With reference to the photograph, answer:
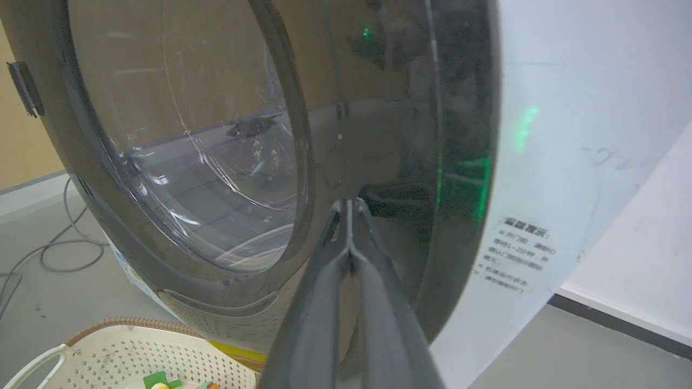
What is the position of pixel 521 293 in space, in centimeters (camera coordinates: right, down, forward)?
(11.2, 6.4, 16.4)

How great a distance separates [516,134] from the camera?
129 mm

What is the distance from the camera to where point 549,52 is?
0.362 feet

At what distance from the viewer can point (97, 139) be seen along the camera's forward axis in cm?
30.2

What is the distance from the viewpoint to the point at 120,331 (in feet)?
1.282

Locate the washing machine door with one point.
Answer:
(217, 162)

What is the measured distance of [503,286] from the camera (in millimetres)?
167

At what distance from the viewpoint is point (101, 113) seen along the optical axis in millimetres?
294

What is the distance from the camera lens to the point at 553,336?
2.100ft

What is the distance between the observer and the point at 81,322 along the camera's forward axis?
20.40 inches

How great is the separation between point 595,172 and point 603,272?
2.450 feet

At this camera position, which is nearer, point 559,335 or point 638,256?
point 638,256

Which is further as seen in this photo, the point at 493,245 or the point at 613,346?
the point at 613,346

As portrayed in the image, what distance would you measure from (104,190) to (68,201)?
2.558ft

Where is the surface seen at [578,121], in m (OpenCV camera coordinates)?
(0.106, -0.032, 0.116)

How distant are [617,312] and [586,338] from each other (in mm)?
107

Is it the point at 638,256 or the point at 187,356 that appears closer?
the point at 187,356

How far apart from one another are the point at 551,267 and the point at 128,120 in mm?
423
